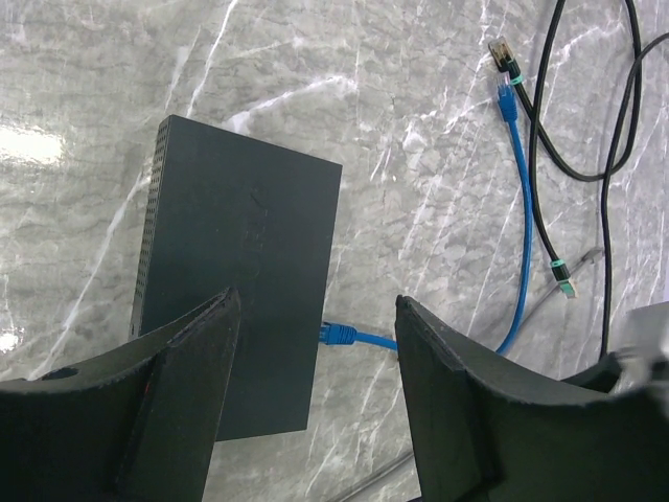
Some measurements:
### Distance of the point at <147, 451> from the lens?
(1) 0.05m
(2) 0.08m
(2)

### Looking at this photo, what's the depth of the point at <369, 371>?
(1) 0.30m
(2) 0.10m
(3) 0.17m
(1)

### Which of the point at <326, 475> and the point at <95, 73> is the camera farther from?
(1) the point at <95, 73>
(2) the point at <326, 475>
(2)

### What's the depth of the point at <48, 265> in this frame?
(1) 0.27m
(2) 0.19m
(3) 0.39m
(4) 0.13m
(2)

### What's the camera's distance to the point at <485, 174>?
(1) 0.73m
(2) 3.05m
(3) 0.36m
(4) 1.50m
(3)

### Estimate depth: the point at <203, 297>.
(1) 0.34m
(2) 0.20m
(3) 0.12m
(2)

